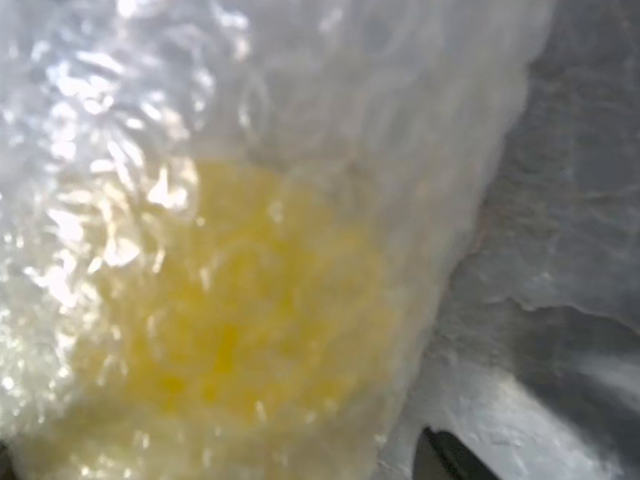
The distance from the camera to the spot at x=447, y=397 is 5.1 inches.
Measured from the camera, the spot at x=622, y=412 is 4.2 inches away.
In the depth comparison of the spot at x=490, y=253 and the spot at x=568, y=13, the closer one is the spot at x=568, y=13.
